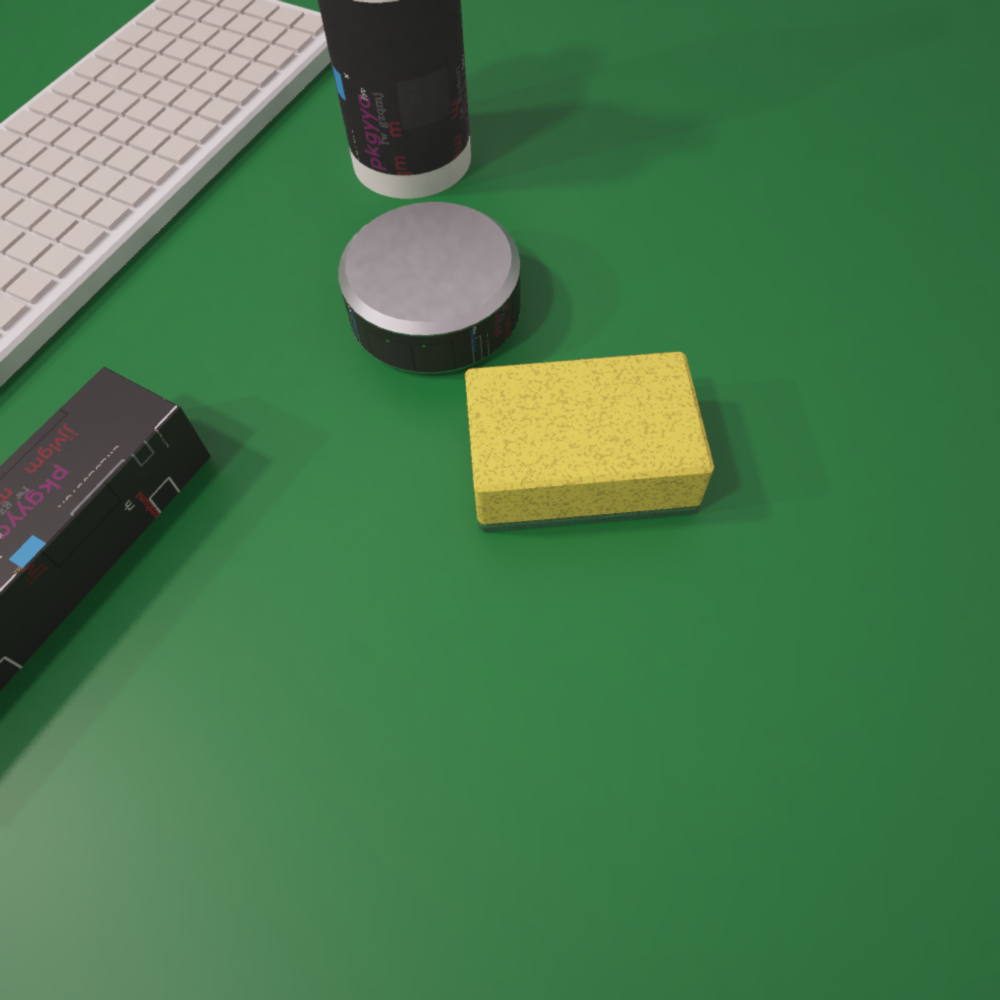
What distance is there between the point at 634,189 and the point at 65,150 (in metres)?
0.317

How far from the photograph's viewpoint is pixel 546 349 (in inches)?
15.45

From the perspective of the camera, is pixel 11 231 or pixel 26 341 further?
pixel 11 231

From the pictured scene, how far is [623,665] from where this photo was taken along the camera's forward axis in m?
0.313

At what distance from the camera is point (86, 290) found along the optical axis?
16.16 inches

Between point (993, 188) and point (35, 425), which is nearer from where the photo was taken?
point (35, 425)

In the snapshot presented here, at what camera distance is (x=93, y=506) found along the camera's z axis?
0.314m

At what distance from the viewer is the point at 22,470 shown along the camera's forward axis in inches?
12.55

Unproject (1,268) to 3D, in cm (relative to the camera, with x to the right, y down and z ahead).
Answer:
(-24.9, -11.6, 40.6)

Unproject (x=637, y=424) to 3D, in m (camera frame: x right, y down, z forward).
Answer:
(0.055, -0.030, 0.325)

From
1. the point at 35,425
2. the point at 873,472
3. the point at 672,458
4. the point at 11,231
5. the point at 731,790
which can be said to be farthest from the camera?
the point at 11,231

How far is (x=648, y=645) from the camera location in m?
0.317

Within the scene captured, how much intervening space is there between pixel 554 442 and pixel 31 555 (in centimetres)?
20.0

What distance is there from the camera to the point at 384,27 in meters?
0.367

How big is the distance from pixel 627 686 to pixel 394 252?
221mm

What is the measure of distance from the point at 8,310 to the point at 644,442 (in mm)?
310

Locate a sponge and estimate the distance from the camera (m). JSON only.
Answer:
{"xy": [586, 441], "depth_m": 0.322}

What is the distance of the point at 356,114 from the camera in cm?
41.3
